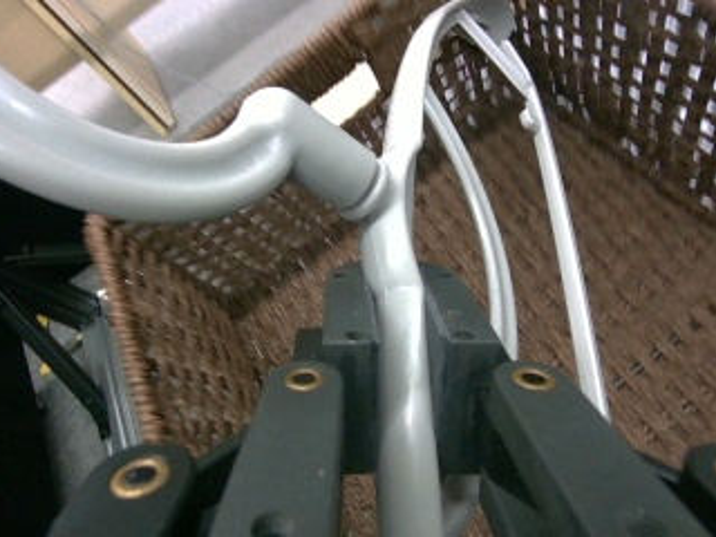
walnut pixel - no walnut in this image
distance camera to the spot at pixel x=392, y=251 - 3.9 inches
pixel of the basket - x=683, y=224
